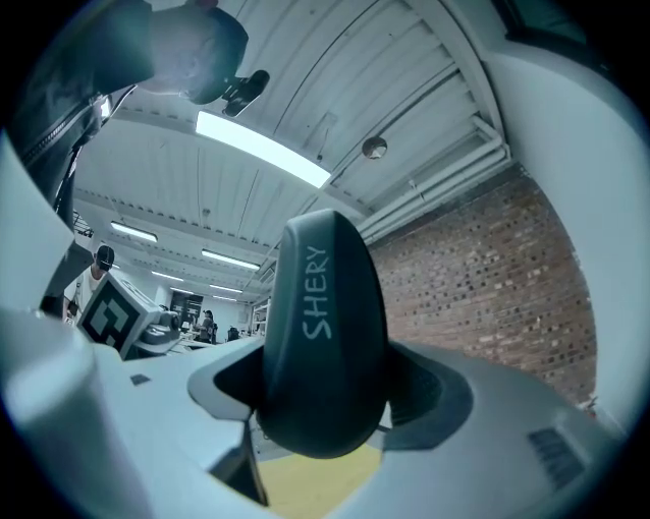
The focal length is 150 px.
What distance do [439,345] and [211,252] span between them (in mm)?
3606

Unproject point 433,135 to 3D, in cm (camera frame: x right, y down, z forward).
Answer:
(105.4, -121.9, 108.3)

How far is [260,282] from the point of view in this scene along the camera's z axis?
4301 mm

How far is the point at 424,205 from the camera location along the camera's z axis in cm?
146.8

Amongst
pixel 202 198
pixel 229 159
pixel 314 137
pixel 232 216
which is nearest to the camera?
pixel 314 137

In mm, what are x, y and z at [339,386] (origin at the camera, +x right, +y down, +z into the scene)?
(9, 83, 83)

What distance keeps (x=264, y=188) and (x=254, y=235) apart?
1145mm

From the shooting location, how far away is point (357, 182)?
1711 mm

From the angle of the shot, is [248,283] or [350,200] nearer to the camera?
[350,200]

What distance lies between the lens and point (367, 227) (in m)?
1.892

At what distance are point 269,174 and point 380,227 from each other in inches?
57.41

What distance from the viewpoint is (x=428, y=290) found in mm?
1400

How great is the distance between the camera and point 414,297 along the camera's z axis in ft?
4.945

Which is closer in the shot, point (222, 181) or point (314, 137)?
point (314, 137)

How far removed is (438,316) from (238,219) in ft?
9.643

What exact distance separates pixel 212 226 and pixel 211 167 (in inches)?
50.93

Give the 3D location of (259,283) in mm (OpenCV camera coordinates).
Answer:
(-1941, 704, 4332)

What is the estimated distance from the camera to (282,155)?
1071mm

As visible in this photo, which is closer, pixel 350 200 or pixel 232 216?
pixel 350 200

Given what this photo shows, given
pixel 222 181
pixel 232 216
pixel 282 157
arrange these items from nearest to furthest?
pixel 282 157 → pixel 222 181 → pixel 232 216

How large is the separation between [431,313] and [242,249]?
3.049 m

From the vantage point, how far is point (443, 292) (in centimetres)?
126.6

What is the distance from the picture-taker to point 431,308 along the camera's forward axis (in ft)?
4.336
